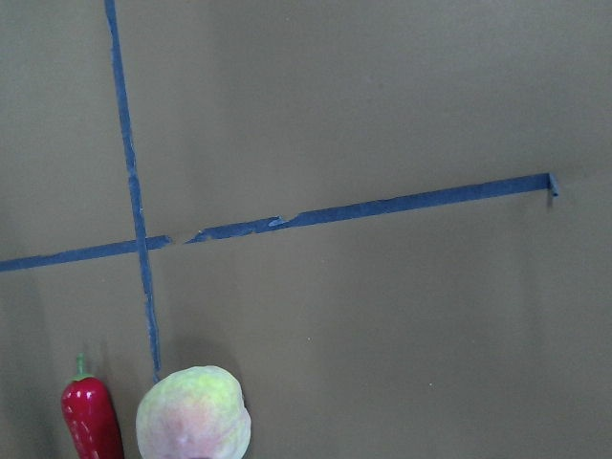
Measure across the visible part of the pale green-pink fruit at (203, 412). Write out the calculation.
True span: about 7.5 cm
Opposite edges: (137, 412), (247, 412)
Span in the image = 247 - 137 = 110 px
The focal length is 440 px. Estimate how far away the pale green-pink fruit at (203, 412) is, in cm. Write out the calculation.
Distance = focal length * true span / span in the image = 440 * 7.5 / 110 = 30.0 cm
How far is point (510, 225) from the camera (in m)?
0.284
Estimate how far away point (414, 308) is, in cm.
30.2
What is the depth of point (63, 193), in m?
0.393
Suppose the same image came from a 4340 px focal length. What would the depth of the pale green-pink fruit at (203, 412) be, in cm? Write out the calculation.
Distance = focal length * true span / span in the image = 4340 * 7.5 / 110 = 295.9 cm
